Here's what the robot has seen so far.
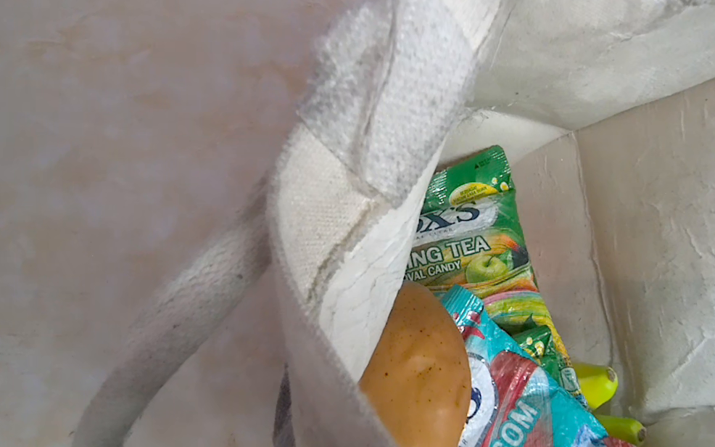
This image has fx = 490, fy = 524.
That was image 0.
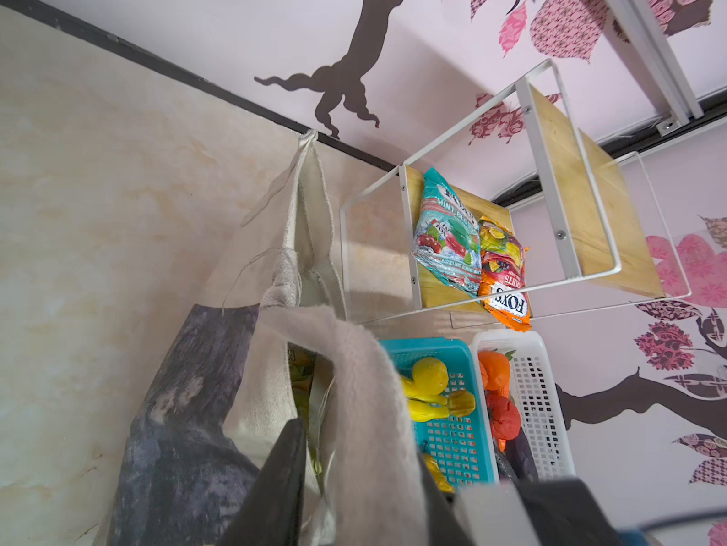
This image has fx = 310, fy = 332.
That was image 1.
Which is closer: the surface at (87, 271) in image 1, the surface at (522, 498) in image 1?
The surface at (522, 498) in image 1

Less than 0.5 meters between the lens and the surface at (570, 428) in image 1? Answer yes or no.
No

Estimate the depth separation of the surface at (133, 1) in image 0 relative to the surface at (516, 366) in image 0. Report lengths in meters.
Approx. 0.183 meters

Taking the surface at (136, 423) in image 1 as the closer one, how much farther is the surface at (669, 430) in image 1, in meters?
Approx. 0.419 meters

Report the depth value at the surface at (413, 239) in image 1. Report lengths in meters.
Approx. 0.417 meters

